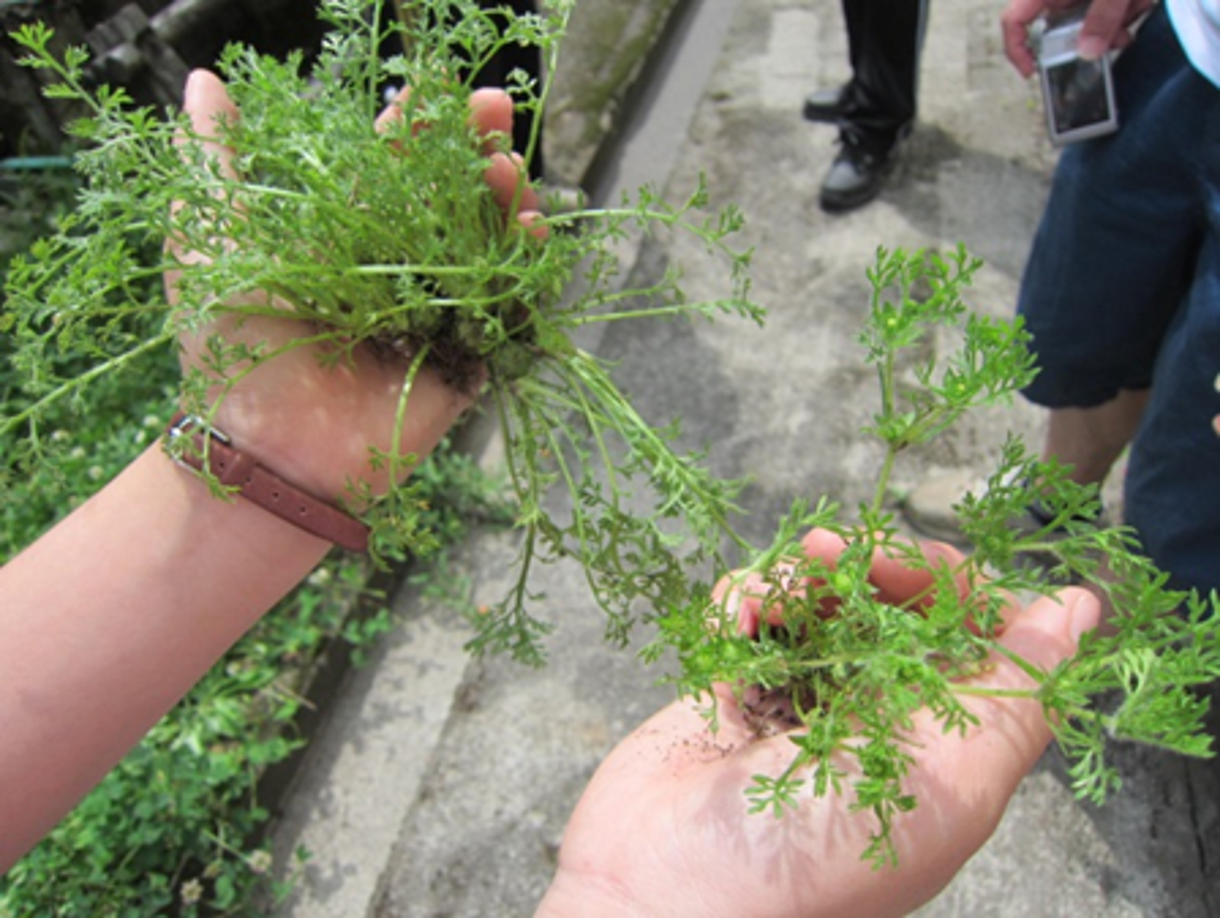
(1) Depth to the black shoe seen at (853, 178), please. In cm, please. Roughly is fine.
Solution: about 231 cm
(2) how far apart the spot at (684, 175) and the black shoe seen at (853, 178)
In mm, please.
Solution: about 327 mm
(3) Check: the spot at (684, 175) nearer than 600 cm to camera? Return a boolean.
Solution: true
